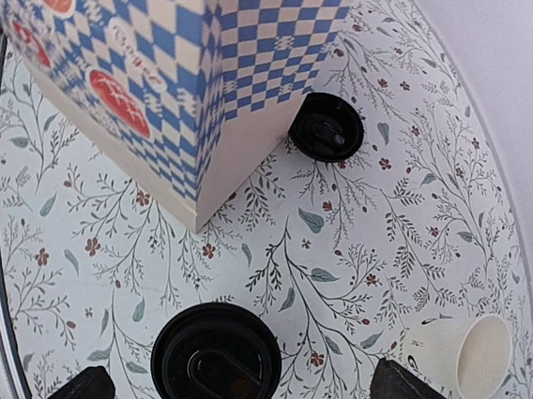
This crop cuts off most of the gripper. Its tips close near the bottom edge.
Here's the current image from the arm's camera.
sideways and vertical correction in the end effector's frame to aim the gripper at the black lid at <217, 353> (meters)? 0.013m to the left, then 0.068m down
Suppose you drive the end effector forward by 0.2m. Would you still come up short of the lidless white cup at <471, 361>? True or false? false
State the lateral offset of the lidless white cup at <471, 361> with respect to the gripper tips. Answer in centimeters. 23.2cm to the right
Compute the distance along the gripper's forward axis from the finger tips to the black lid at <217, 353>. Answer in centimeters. approximately 7.4cm
